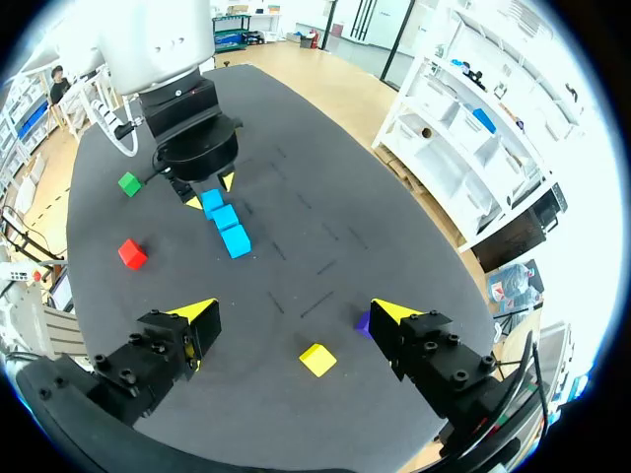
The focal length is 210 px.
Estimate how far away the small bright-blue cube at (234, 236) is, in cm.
27.3
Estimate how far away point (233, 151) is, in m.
0.162
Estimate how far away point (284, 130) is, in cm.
41.5
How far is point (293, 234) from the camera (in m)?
0.308
